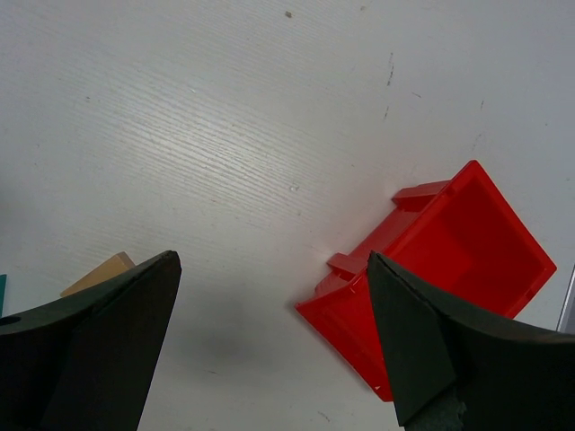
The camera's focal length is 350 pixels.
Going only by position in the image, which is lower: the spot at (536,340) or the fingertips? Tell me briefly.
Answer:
The spot at (536,340) is lower in the image.
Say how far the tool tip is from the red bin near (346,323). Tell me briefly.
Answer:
About 16.6 cm straight-line.
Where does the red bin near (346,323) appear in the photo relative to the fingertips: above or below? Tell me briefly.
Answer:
The red bin near (346,323) appears below the fingertips in the photo.
